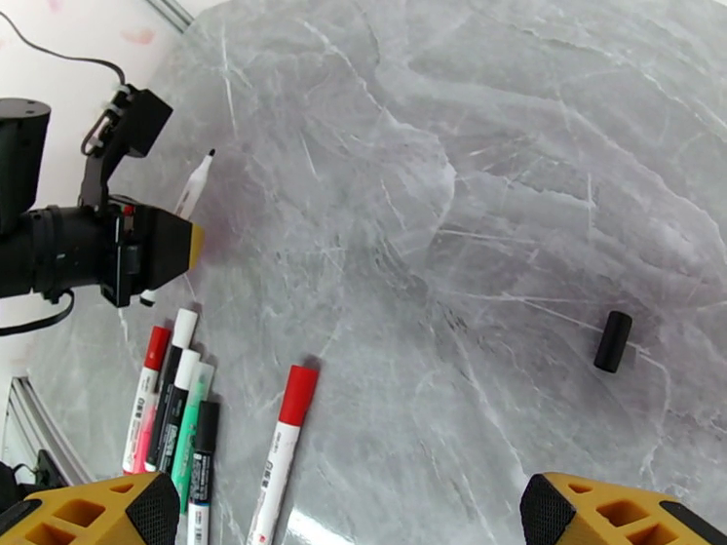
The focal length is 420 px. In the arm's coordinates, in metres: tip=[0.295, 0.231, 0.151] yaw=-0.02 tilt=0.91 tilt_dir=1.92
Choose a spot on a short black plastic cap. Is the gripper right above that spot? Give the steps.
Short black plastic cap: at (613, 341)
Going straight down, the gripper lands at: (461, 464)
Gap right in the image ≈ 0.092 m
Gap up in the image ≈ 0.055 m
Image right, in the arm's axes = (cos(yaw), sin(yaw)) = (cos(-0.02), sin(-0.02)) = (1.000, -0.020)
Image up, in the arm's axes = (-sin(yaw), cos(yaw)) = (0.020, 1.000)
Move = gap right × image right + gap up × image up = 0.092 × (1.000, -0.020) + 0.055 × (0.020, 1.000) = (0.093, 0.053) m
Goal = tip + move = (0.295, 0.231) + (0.093, 0.053) = (0.388, 0.284) m
Distance to move = √(0.093² + 0.053²) = 0.107 m
Lined up (within 0.02 m)? 0.107 ≥ 0.02, so no
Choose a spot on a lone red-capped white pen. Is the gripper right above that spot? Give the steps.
Lone red-capped white pen: at (282, 458)
Going straight down, the gripper lands at: (461, 464)
Gap right in the image ≈ -0.110 m
Gap up in the image ≈ 0.005 m
Image right, in the arm's axes = (cos(yaw), sin(yaw)) = (cos(-0.02), sin(-0.02)) = (1.000, -0.020)
Image up, in the arm's axes = (-sin(yaw), cos(yaw)) = (0.020, 1.000)
Move = gap right × image right + gap up × image up = -0.110 × (1.000, -0.020) + 0.005 × (0.020, 1.000) = (-0.110, 0.007) m
Goal = tip + move = (0.295, 0.231) + (-0.110, 0.007) = (0.185, 0.238) m
Distance to move = √((-0.110)² + 0.007²) = 0.110 m
Lined up (within 0.02 m)? 0.110 ≥ 0.02, so no
